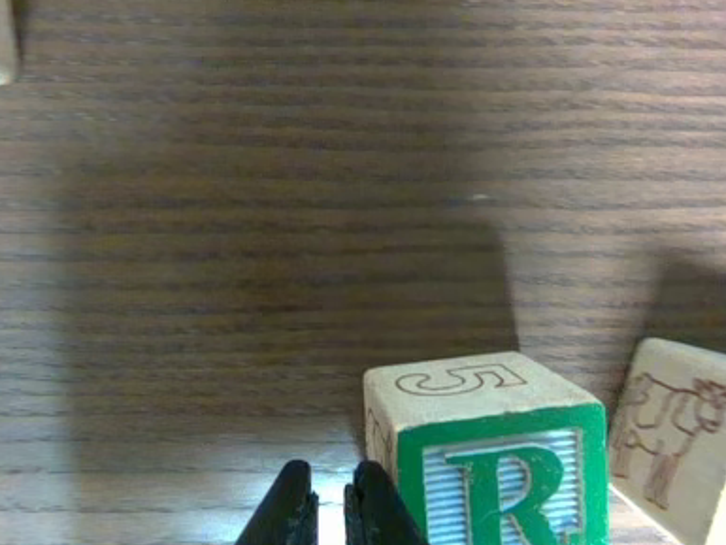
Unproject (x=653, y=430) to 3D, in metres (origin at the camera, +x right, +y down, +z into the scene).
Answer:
(0.050, 0.028, 0.109)

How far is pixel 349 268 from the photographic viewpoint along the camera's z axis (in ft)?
0.36

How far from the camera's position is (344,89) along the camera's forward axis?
106 mm

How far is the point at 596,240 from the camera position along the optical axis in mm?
116

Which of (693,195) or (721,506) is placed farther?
(693,195)

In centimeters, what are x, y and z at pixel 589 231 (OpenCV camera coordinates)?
(4.1, -0.8, 11.5)

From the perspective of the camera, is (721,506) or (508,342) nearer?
(721,506)

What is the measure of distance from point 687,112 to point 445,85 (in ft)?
0.15

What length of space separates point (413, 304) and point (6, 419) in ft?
0.25

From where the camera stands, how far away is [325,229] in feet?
0.35

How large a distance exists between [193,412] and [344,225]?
0.04 meters

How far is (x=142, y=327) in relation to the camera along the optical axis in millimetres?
105

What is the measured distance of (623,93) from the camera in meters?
0.11

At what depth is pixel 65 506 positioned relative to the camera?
106 mm

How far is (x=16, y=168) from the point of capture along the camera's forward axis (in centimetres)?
9.9

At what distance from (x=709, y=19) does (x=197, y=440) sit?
0.394 feet

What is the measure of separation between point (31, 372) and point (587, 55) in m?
0.11

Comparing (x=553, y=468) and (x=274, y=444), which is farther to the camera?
(x=274, y=444)

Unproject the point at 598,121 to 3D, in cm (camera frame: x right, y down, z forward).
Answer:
(4.2, -2.7, 11.3)

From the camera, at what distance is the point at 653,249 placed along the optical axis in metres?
0.12

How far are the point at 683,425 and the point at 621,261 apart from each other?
31 millimetres
